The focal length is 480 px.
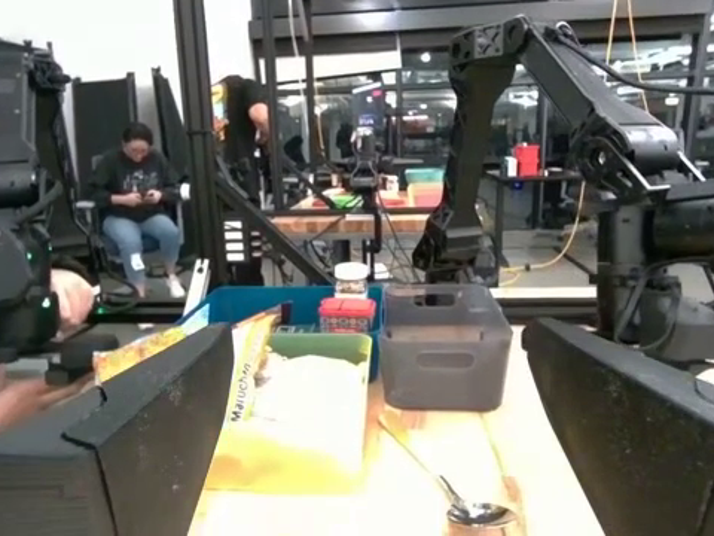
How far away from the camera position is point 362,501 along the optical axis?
383mm

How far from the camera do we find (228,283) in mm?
771

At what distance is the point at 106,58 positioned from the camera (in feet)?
12.091

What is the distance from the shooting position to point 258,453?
0.390m

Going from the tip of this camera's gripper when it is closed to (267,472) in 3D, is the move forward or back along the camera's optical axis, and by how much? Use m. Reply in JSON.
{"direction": "forward", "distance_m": 0.283}

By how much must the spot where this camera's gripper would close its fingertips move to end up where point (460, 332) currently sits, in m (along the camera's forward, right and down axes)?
(0.549, 0.131, 0.069)

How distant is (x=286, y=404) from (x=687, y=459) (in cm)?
38.8

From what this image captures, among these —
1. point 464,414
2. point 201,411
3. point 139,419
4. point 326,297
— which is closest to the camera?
point 139,419

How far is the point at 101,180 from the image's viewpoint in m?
3.204

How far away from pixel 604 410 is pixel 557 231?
484.6 cm

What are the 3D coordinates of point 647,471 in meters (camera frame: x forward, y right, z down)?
(0.078, 0.047, 0.033)

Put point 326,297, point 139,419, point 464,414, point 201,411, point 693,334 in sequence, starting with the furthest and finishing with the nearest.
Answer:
point 326,297 → point 464,414 → point 693,334 → point 201,411 → point 139,419

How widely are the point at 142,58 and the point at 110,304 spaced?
367.9cm

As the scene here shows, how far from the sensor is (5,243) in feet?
1.120

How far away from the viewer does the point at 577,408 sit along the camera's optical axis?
0.326ft

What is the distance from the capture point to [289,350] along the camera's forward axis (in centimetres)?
56.5

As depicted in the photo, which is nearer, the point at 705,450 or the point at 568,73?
the point at 705,450

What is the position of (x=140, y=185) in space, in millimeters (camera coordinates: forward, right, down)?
(3206, -1451, -554)

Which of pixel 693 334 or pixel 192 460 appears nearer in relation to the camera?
pixel 192 460

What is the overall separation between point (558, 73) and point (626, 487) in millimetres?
488

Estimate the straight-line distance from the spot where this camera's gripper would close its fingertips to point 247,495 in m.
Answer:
0.341

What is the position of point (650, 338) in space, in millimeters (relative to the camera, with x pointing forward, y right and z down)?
(402, 242, 58)

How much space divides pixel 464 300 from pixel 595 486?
0.586m

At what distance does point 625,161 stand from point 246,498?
418mm

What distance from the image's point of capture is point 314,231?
180.0 cm

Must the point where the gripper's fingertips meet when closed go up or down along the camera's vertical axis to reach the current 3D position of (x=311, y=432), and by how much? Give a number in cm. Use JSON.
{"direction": "down", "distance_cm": 11.9}

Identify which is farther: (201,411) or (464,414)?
(464,414)
